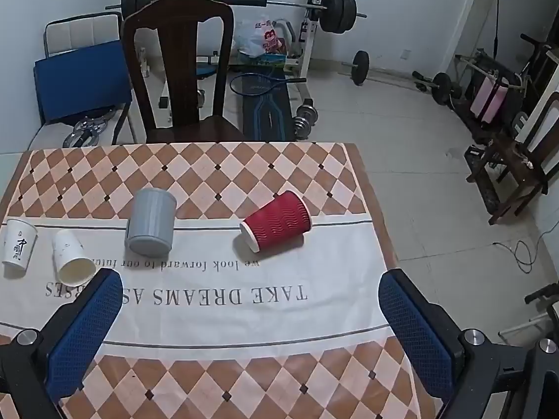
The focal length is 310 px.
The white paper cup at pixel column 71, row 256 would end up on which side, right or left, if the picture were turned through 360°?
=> Left.
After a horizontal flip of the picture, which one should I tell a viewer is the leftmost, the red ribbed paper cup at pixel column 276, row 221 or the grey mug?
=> The red ribbed paper cup.
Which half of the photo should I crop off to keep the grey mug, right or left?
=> Right.
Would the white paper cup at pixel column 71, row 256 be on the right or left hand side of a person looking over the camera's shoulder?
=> Left.
